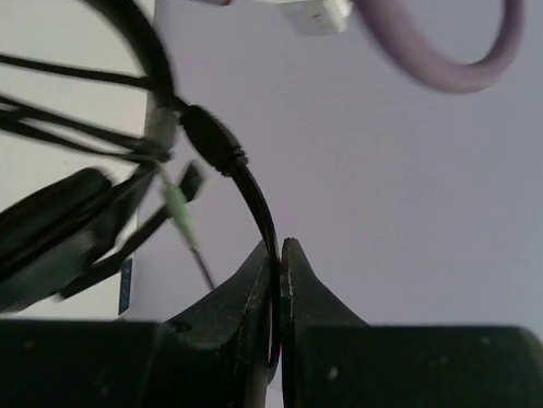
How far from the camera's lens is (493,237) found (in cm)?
63.8

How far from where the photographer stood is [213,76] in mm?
713

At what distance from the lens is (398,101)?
2.076 feet

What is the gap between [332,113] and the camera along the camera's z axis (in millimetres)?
667

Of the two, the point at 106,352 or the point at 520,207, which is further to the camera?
the point at 520,207

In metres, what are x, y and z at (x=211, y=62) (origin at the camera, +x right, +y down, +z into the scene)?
(-0.099, -0.233, 0.709)

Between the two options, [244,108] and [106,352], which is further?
[244,108]

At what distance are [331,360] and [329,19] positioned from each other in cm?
19.0

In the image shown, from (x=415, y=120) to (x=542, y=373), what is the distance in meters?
0.647

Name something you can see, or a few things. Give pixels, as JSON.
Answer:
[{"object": "green plug", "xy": [176, 200]}, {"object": "cord", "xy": [233, 174]}]

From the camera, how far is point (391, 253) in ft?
2.270

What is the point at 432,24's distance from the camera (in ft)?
1.947

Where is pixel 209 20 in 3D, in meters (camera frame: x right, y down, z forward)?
(-0.101, -0.298, 0.693)

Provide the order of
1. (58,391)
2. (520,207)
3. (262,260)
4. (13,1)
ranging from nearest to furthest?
1. (58,391)
2. (262,260)
3. (13,1)
4. (520,207)

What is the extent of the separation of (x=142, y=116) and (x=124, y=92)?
0.068 metres

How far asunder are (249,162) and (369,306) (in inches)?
12.60

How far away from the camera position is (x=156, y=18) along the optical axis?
719 mm

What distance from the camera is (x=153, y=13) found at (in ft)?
2.352
